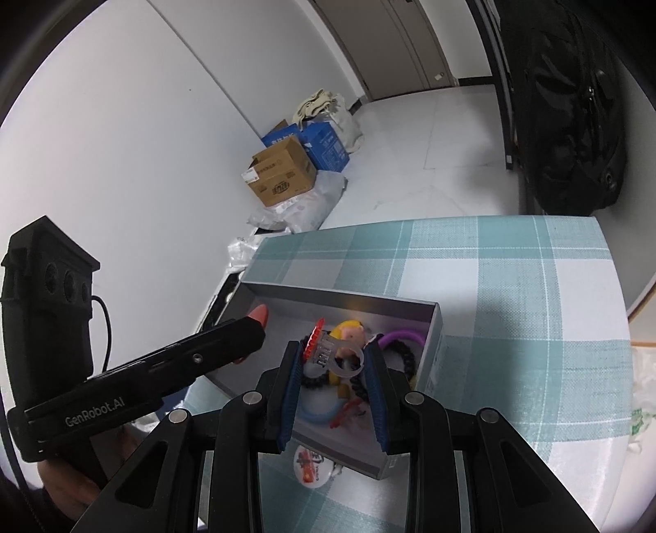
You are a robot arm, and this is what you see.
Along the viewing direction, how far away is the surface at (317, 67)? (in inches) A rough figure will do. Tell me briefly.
Approximately 56 inches.

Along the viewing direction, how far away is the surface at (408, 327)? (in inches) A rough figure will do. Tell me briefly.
Approximately 6 inches.

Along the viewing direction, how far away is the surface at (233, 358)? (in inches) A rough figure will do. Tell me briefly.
Approximately 4 inches.

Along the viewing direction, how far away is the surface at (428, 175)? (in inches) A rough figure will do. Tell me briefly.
Approximately 38 inches.

